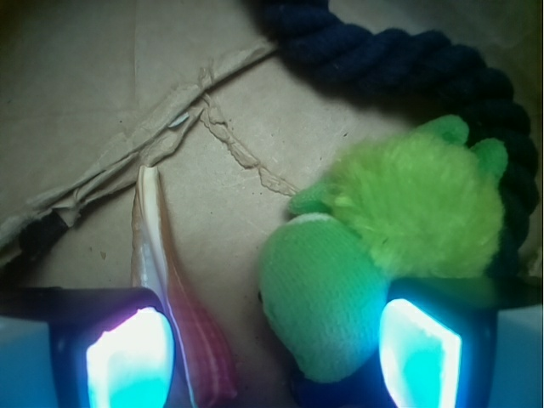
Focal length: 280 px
### Looking at this photo, what's the depth of the spot at x=254, y=146 in millimeters?
About 92 mm.

### camera to the spot at x=273, y=50 distance pls
Report lengths in millimeters.
About 94 mm.

### How far is the spot at x=74, y=194 from me, looking through this camera in millimeters?
About 81 mm.

